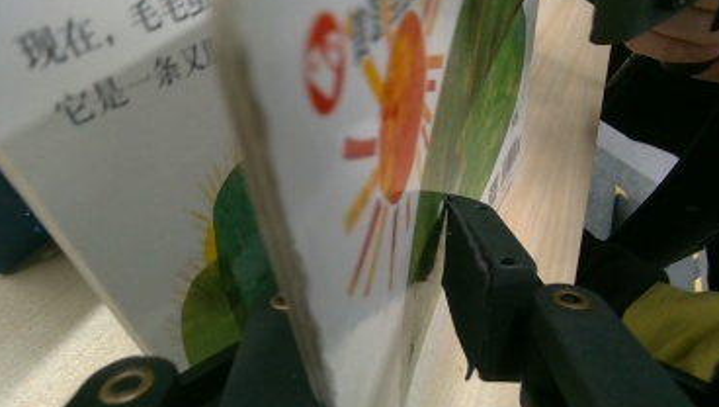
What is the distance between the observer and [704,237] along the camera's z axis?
1.135ft

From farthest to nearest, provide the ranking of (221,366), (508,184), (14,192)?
(508,184), (14,192), (221,366)

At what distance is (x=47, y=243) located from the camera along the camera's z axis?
13.1 centimetres

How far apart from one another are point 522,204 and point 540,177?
29 mm

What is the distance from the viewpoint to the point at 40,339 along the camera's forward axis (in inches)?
4.67

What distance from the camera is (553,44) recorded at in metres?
0.337

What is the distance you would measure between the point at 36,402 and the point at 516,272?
4.93 inches

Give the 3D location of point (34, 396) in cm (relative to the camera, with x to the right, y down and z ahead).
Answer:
(-8.6, 5.1, 11.2)

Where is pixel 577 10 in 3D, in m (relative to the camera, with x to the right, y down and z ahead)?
(0.206, -0.182, 0.395)

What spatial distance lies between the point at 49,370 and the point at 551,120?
0.279 meters

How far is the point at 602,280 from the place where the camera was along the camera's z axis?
0.300m

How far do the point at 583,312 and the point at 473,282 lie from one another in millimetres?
19

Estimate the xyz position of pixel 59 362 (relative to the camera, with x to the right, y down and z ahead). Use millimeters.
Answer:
(-83, 44, 117)

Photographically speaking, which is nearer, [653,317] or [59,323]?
[59,323]

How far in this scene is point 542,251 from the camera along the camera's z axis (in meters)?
0.206

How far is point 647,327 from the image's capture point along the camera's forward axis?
0.896 ft

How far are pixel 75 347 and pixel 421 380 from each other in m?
0.109

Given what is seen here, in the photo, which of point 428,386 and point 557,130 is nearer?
point 428,386

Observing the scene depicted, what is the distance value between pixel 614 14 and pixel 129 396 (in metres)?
0.147

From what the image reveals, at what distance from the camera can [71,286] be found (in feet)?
0.422

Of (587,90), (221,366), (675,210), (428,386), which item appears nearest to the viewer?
(221,366)

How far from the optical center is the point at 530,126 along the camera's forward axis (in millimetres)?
260

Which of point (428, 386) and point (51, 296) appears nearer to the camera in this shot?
point (51, 296)
